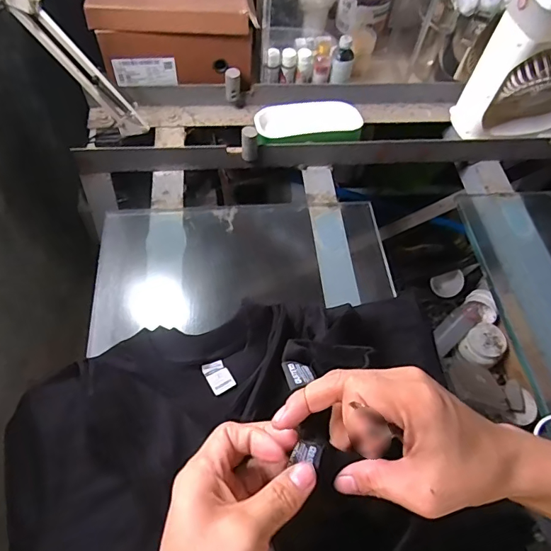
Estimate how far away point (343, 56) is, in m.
0.784
